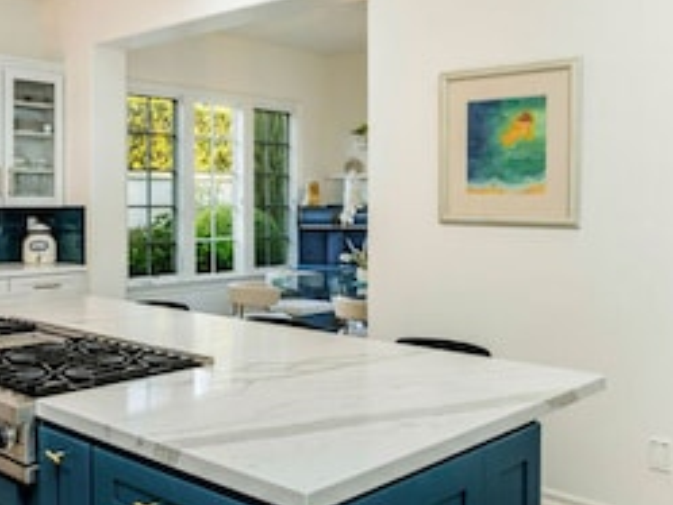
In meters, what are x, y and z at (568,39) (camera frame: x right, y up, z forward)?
(0.92, 0.89, 3.54)

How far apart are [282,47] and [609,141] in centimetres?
490

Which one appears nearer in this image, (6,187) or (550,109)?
(550,109)

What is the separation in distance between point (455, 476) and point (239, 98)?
20.0 ft

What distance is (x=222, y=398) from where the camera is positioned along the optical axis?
78.9 inches

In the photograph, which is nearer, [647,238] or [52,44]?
[647,238]

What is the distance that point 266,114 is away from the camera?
7837 mm

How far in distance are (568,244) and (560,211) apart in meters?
0.14

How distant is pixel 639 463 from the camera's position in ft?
11.6

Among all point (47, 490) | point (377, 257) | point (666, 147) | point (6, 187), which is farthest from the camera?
point (6, 187)

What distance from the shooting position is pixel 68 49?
574cm

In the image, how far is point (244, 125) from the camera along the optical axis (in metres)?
7.56

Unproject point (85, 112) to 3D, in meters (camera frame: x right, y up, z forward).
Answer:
(-1.82, 1.02, 5.60)

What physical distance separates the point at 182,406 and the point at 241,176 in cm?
579

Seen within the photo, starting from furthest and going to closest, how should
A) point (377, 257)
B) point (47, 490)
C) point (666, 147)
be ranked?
point (377, 257) > point (666, 147) > point (47, 490)

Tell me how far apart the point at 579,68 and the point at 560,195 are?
0.52m

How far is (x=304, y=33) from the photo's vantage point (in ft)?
24.2

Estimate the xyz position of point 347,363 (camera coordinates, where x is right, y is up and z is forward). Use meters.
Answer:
(0.01, -0.32, 2.46)

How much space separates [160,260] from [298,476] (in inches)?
220

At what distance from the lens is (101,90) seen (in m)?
5.61

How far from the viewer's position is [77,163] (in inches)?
225

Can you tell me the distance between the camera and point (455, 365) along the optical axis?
247 cm

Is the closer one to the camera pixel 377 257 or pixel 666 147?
pixel 666 147
